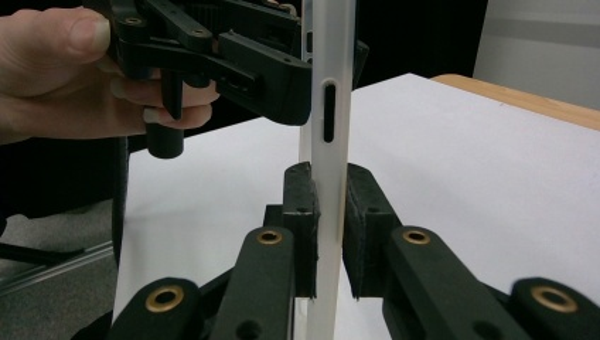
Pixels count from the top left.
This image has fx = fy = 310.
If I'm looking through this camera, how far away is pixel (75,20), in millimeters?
approximately 135 millimeters
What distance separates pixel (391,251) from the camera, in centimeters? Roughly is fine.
approximately 7 centimeters
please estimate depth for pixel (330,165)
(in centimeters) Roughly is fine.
approximately 7 centimeters
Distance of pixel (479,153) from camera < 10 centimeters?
nope
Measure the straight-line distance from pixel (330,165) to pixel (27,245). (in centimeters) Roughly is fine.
approximately 165 centimeters
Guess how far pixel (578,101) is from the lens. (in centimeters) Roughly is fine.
approximately 121 centimeters
